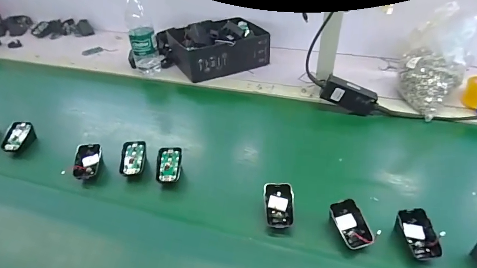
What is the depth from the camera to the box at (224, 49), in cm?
90.2
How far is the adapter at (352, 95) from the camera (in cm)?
69.5
